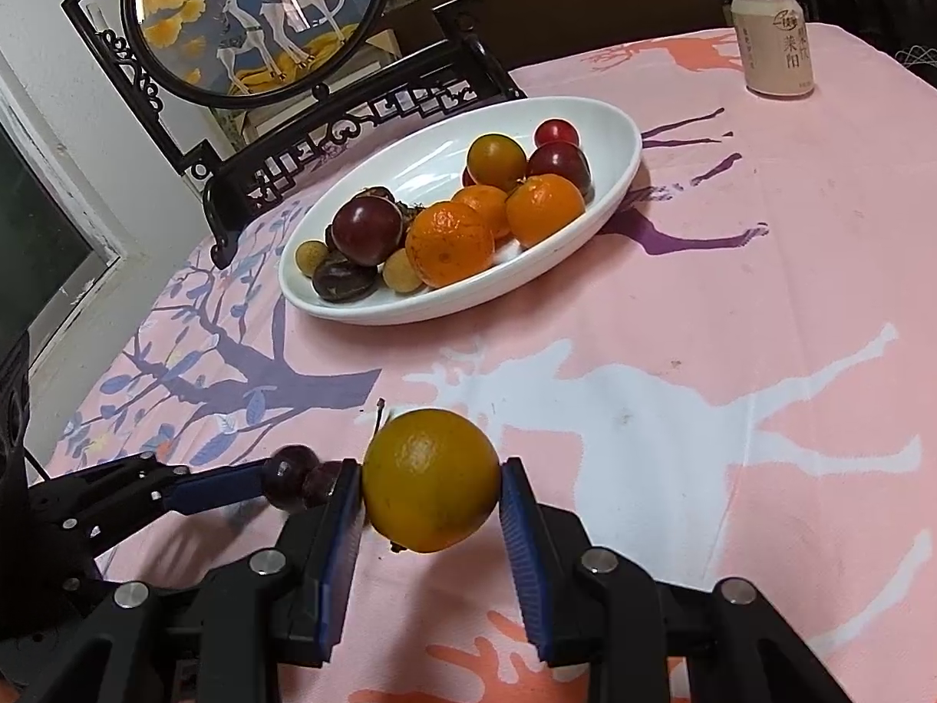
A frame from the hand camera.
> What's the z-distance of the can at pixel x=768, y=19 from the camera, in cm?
about 22 centimeters
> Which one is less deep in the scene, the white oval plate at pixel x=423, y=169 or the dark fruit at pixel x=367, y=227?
the dark fruit
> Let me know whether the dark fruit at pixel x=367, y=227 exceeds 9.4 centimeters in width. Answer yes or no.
no
